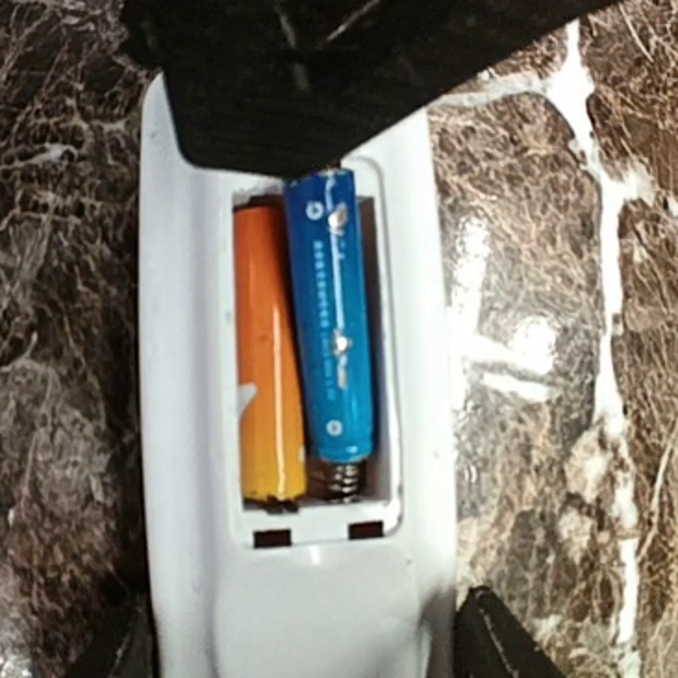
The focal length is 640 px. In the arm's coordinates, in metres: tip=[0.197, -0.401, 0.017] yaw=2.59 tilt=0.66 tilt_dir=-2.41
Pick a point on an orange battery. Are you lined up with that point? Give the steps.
Orange battery: at (267, 365)
Where the gripper would land if it went straight down: (310, 623)
Error right in the picture ~ -0.008 m
Error up in the picture ~ 0.041 m
Picture right, in the arm's axes = (cos(yaw), sin(yaw)) = (cos(2.59), sin(2.59)) = (-0.852, 0.524)
Picture up, in the arm's axes = (-sin(yaw), cos(yaw)) = (-0.524, -0.852)
Move = error right * picture right + error up * picture up = -0.008 * (-0.852, 0.524) + 0.041 * (-0.524, -0.852) = (-0.015, -0.039) m
Target = tip + move = (0.197, -0.401) + (-0.015, -0.039) = (0.182, -0.440) m
Distance to move = sqrt((-0.015)**2 + (-0.039)**2) = 0.042 m
Lined up (within 0.02 m)? 0.042 >= 0.02, so no
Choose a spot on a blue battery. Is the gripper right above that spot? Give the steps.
Blue battery: at (321, 200)
Where the gripper would land if it went straight down: (310, 623)
Error right in the picture ~ -0.002 m
Error up in the picture ~ 0.064 m
Picture right, in the arm's axes = (cos(yaw), sin(yaw)) = (cos(2.59), sin(2.59)) = (-0.852, 0.524)
Picture up, in the arm's axes = (-sin(yaw), cos(yaw)) = (-0.524, -0.852)
Move = error right * picture right + error up * picture up = -0.002 * (-0.852, 0.524) + 0.064 * (-0.524, -0.852) = (-0.032, -0.056) m
Target = tip + move = (0.197, -0.401) + (-0.032, -0.056) = (0.165, -0.457) m
Distance to move = sqrt((-0.032)**2 + (-0.056)**2) = 0.064 m
Lined up (within 0.02 m)? 0.064 >= 0.02, so no
